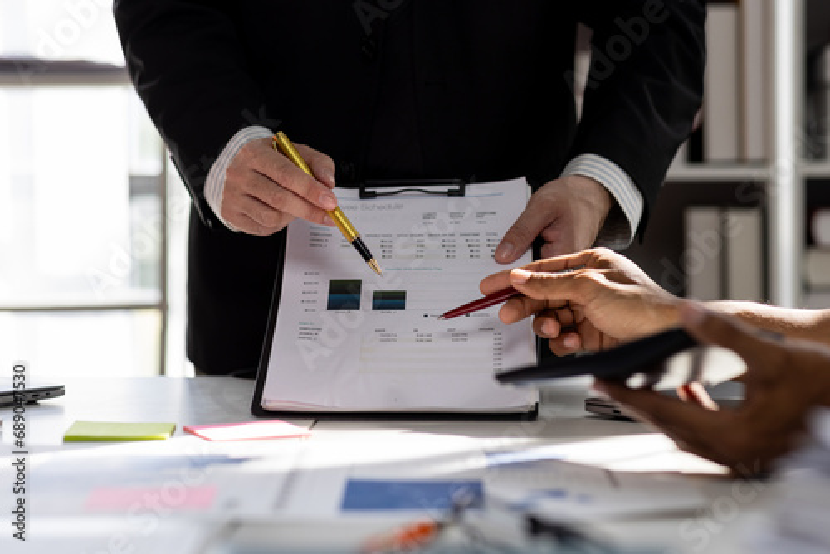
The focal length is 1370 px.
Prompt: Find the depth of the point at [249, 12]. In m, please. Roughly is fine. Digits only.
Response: 1.21

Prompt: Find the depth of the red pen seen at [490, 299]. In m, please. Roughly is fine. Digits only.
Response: 1.01

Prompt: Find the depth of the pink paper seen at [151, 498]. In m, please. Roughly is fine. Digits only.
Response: 0.79

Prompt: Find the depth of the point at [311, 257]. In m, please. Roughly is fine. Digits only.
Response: 1.10

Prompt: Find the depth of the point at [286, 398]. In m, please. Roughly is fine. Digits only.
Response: 1.01

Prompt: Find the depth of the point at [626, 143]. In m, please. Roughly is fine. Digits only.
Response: 1.14

